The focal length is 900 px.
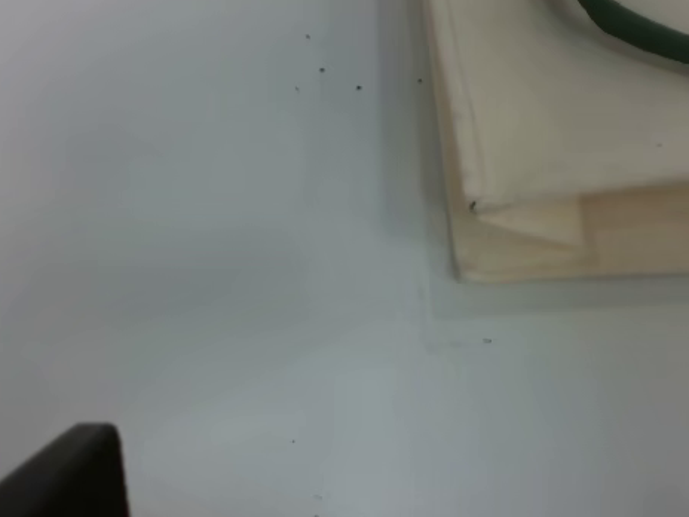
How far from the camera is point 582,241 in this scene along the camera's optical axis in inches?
15.21

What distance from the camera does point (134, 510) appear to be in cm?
35.0

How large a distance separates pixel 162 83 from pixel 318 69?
0.266 ft

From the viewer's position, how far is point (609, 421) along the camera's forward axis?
36.3 centimetres

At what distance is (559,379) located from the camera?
37.4 centimetres

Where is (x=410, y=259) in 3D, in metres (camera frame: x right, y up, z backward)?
(0.030, 0.000, -0.410)

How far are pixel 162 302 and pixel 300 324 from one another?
0.063 meters

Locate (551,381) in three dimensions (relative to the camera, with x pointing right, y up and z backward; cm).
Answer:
(8.6, -5.1, -37.3)

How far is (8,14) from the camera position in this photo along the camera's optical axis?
1.671ft

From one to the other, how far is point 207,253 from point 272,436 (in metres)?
0.096

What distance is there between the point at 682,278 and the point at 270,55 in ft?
0.779

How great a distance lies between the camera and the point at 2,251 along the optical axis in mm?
422

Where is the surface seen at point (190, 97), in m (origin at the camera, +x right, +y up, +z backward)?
(-0.079, 0.083, -0.469)

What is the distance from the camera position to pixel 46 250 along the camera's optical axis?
422 millimetres

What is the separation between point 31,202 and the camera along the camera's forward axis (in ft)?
1.435

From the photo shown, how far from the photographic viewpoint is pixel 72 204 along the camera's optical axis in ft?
1.429

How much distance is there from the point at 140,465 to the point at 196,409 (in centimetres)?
3.1

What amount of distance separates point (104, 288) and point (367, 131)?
0.148m
